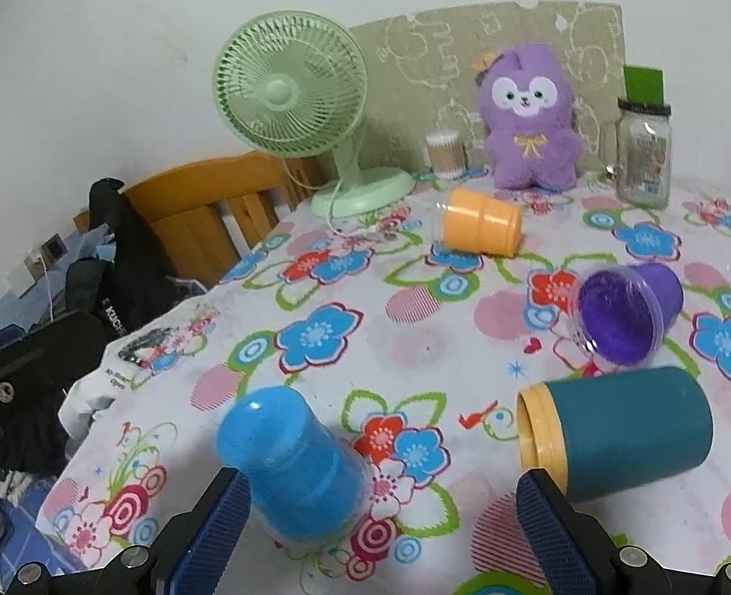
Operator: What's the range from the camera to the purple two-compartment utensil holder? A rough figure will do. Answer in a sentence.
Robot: No purple two-compartment utensil holder in view, so I can't say.
Operator: Ranking pixel (498, 31) and pixel (225, 577) by distance from the camera, which comes out farther? Answer in a sentence.
Robot: When pixel (498, 31) and pixel (225, 577) are compared by camera distance, the farther is pixel (498, 31).
Operator: How far is the orange cup from where the picture was taken? A rough figure will do. Answer in a sentence.
Robot: From the lens, the orange cup is about 15 inches away.
Operator: Between the purple cup seen at (628, 312) and pixel (87, 503), how far is it? A rough figure will do. Answer in a sentence.
Robot: The distance from pixel (87, 503) to the purple cup seen at (628, 312) is 20 inches.
